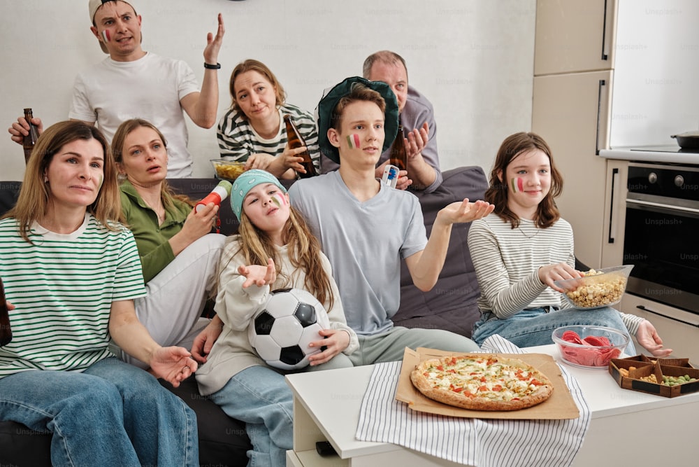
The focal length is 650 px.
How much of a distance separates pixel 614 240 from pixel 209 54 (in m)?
2.18

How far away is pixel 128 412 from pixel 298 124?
1437mm

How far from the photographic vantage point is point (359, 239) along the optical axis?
83.0 inches

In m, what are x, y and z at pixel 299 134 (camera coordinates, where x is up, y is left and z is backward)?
(0.41, 0.21, -2.68)

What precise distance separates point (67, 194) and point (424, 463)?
113 centimetres

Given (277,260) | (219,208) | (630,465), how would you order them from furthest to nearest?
1. (219,208)
2. (277,260)
3. (630,465)

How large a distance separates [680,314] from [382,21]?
2093mm

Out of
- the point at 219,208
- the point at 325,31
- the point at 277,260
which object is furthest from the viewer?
the point at 325,31

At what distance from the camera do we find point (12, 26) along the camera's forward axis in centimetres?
286

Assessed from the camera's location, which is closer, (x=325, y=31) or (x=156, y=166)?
(x=156, y=166)

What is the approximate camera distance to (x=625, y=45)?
3.32 meters

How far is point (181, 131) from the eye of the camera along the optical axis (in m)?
2.94

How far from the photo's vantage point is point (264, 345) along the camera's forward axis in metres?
1.74

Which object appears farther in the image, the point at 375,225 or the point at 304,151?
the point at 304,151

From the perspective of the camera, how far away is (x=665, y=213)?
300cm

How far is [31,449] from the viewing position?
1.50m

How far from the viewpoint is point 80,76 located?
2.86m

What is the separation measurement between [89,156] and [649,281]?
260 cm

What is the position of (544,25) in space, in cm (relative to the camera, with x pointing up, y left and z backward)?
(121, -114, -379)

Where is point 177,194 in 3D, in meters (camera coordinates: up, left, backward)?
(0.15, 0.66, -2.47)

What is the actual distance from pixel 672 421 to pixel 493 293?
742mm

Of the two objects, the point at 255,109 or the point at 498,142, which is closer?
the point at 255,109

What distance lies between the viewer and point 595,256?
3.44m
